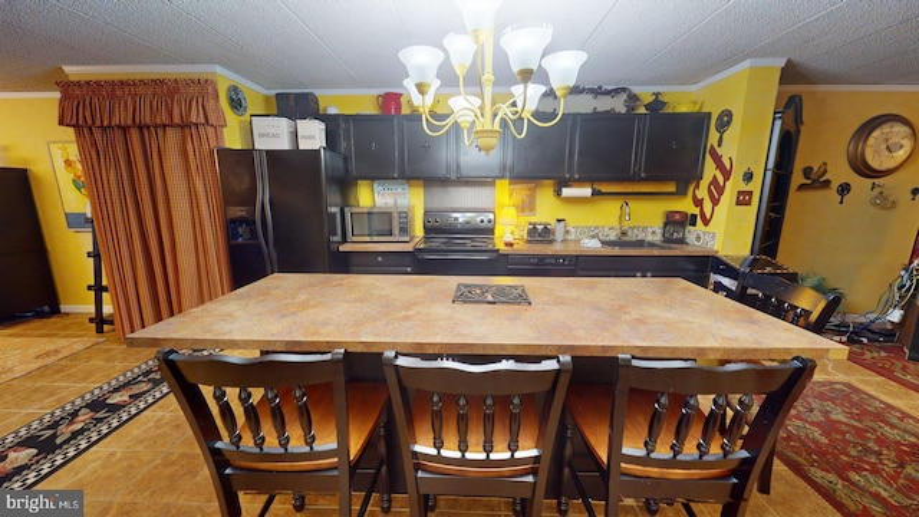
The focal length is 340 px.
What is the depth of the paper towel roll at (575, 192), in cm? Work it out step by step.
Edge pixels: (558, 192), (593, 192)
Actual size ≈ 34.6 cm
Size in pixels = 593 − 558 = 35 px
Depth = focal length × actual size / size in pixels = 340 × 34.6 / 35 = 336.1 cm
